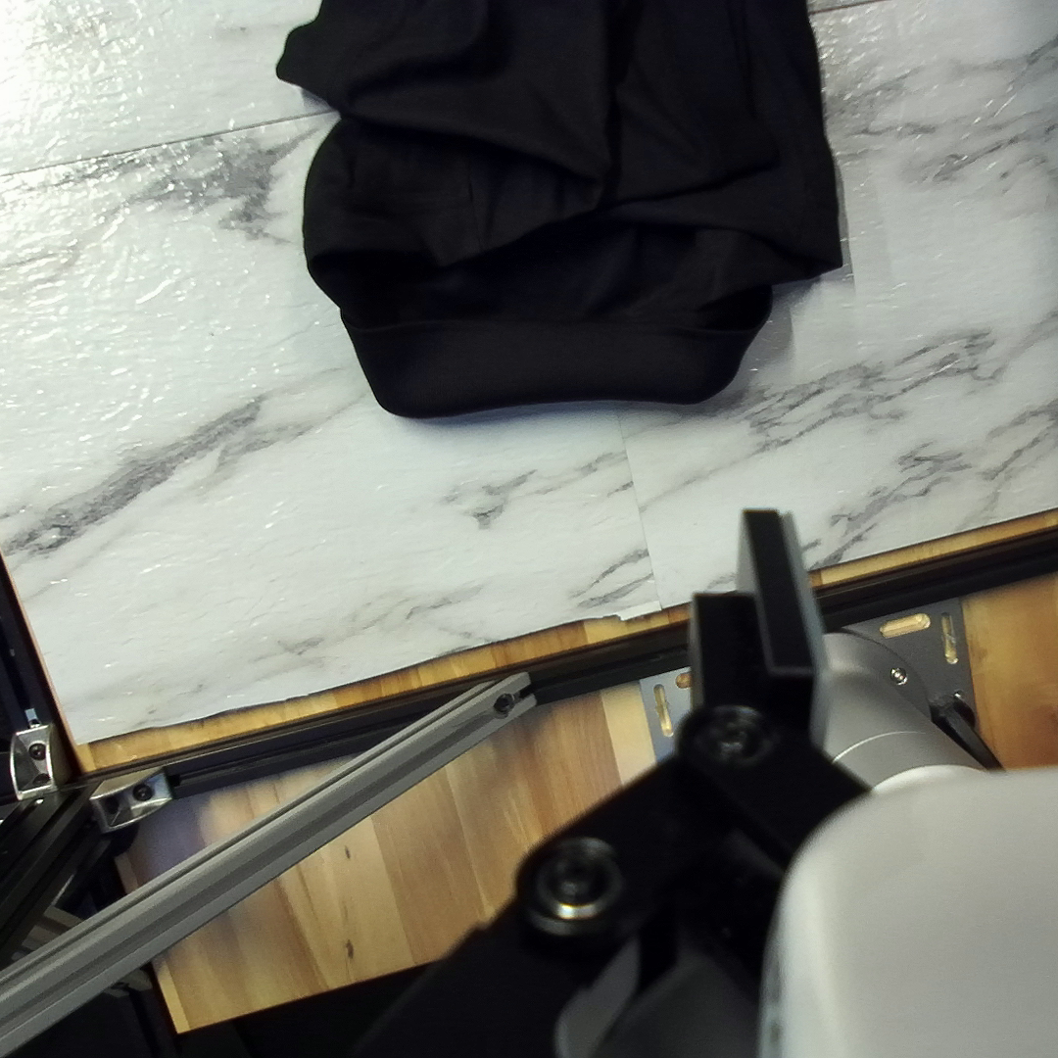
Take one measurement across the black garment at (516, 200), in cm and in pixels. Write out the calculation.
Actual size ≈ 25.1 cm
Edges: (306, 212), (834, 183)
Size in pixels = √((834 - 306)² + (212 - 183)²) = 529 px
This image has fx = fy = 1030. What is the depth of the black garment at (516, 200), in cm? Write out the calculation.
Distance = focal length × actual size / size in pixels = 1030 × 25.1 / 529 = 48.9 cm
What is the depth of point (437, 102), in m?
0.461
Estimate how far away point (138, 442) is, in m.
0.497
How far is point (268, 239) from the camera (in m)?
0.489
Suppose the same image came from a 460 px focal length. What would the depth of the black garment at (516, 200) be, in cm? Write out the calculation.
Distance = focal length × actual size / size in pixels = 460 × 25.1 / 529 = 21.8 cm
